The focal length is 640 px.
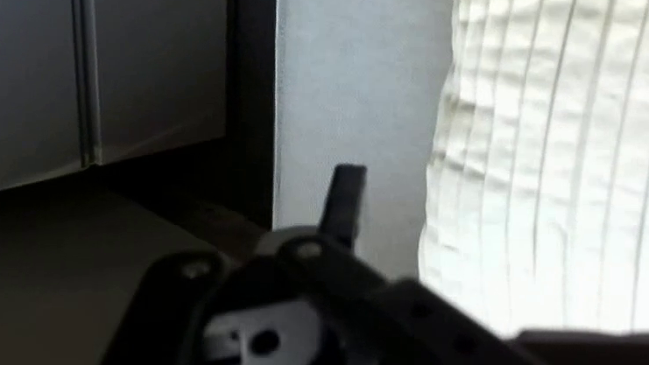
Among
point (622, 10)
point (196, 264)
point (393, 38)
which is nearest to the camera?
point (196, 264)

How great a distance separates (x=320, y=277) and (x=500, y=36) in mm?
251

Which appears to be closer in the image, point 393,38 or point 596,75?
point 596,75

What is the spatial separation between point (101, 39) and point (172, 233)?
0.33 meters

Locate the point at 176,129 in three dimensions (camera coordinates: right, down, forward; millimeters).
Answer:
(-264, -99, 1200)

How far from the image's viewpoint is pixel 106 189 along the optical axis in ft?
4.03

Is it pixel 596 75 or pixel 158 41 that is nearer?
pixel 596 75

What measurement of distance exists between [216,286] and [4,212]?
1.15 m

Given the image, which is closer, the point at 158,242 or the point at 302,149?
the point at 302,149

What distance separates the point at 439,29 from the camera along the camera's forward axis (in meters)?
0.38

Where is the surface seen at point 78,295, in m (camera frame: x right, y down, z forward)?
(-0.333, 0.153, 0.946)

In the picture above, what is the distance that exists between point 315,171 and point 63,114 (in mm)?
703

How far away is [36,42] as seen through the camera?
0.99 meters

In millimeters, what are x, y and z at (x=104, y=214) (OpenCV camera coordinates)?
(-365, 50, 1143)

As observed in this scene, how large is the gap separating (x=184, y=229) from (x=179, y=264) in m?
1.02

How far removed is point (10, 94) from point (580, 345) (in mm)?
1042

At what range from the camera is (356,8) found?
16.54 inches

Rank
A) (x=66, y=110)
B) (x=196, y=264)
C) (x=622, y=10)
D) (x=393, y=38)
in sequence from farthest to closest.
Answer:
1. (x=66, y=110)
2. (x=393, y=38)
3. (x=622, y=10)
4. (x=196, y=264)

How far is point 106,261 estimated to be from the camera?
102.1 centimetres

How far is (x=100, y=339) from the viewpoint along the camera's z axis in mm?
867

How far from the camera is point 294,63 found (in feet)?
1.55

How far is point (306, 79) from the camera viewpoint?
471mm

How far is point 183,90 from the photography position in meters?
1.18
